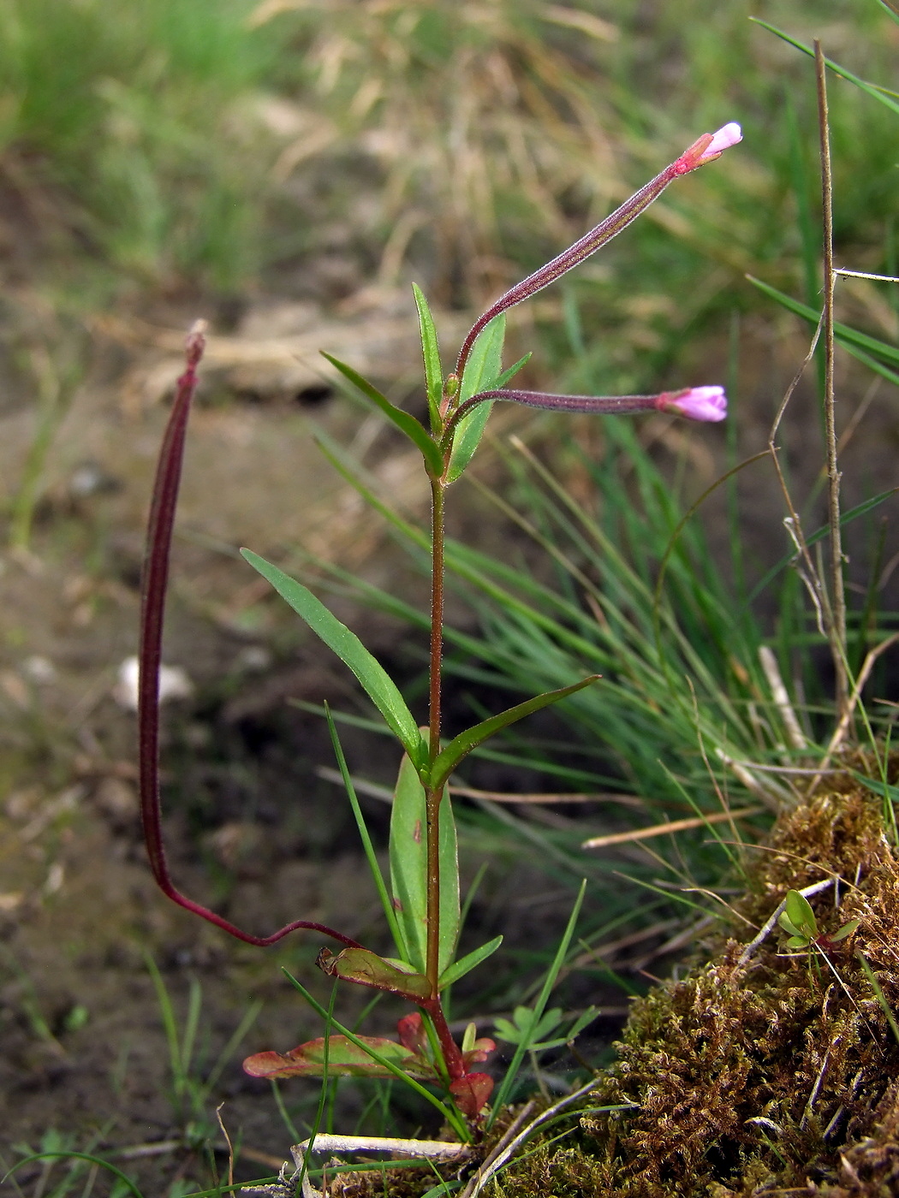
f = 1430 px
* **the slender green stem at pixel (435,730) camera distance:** 135 mm.
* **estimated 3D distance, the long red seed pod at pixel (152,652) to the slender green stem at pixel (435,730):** 27 mm.
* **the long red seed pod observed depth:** 132 mm.
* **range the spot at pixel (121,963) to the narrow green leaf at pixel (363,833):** 78 mm.
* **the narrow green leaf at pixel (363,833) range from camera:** 136 mm.
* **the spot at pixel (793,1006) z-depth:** 137 mm.
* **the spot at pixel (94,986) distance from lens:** 193 mm.
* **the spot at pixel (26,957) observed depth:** 192 mm.
